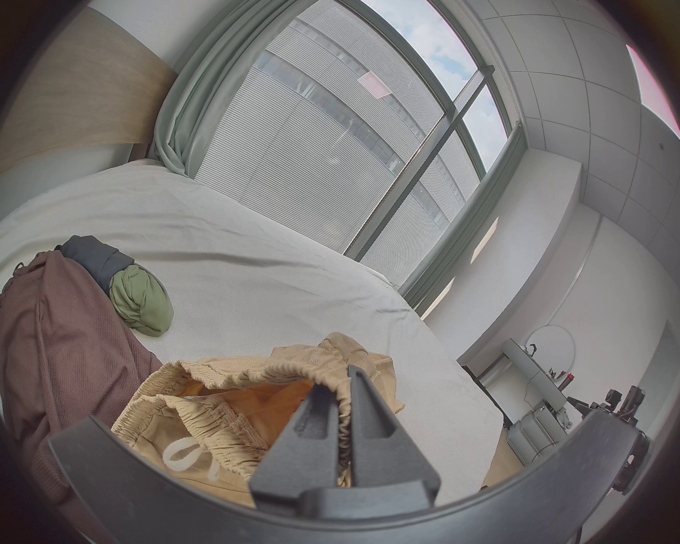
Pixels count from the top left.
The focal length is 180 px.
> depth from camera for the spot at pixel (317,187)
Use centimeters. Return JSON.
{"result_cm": 123.0}
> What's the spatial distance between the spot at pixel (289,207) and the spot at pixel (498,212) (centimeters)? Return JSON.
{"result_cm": 224.0}
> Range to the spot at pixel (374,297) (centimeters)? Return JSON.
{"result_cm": 100.7}
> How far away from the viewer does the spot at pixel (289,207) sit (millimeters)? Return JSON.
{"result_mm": 1227}
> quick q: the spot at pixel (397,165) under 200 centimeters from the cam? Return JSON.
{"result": true}
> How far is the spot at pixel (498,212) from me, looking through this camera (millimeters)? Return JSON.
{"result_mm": 1657}
